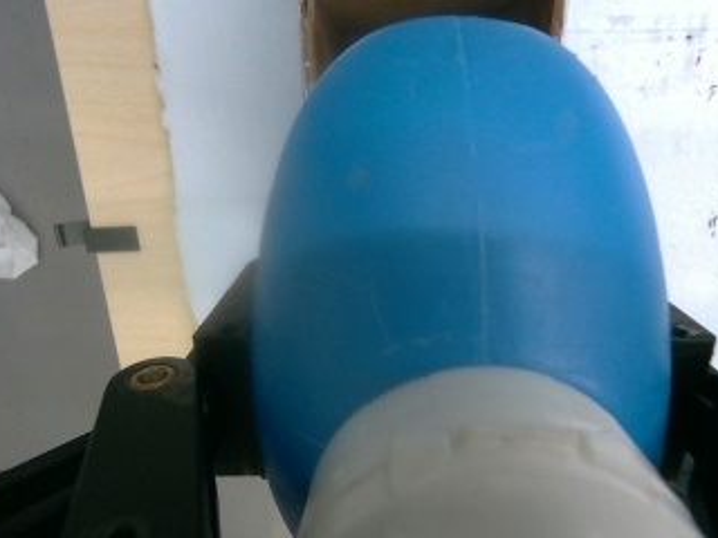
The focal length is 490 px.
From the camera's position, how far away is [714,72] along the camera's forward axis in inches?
12.93

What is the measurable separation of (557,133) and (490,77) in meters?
0.013

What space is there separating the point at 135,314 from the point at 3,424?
3.816 feet

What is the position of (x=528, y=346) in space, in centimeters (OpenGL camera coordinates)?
(2.2, -1.0, -6.3)

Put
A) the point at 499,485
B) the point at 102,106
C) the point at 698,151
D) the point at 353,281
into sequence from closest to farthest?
the point at 499,485
the point at 353,281
the point at 698,151
the point at 102,106

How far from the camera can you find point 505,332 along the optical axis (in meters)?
0.063

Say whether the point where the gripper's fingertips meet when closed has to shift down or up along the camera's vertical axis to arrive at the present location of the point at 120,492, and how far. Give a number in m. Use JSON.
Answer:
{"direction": "down", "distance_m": 0.017}

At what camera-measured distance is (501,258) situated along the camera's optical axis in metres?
0.064

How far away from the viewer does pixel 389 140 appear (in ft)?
0.231

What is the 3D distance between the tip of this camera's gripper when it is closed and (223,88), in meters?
0.307

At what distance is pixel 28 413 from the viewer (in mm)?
1267

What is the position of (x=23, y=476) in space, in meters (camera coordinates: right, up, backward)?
(-0.046, -0.029, -0.069)

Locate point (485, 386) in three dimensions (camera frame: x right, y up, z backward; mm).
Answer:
(16, -15, -59)

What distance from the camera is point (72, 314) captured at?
117.5 cm

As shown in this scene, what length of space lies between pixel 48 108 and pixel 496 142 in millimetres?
1215

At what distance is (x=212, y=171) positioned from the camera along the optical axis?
15.05 inches

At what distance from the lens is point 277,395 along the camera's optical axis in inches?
2.84

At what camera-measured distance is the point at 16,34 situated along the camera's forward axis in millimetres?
1000

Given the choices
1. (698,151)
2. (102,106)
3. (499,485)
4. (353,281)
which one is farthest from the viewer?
(102,106)

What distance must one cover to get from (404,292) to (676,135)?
0.371 meters

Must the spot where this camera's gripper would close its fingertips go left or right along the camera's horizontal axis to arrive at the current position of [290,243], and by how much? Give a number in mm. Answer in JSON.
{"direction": "left", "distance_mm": 25}

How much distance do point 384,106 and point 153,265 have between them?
1.279 ft

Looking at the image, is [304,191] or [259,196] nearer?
[304,191]

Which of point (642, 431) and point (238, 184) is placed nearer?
point (642, 431)

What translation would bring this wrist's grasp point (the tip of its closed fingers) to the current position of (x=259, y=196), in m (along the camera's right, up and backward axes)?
(-0.092, 0.065, -0.272)

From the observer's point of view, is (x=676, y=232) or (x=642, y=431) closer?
(x=642, y=431)
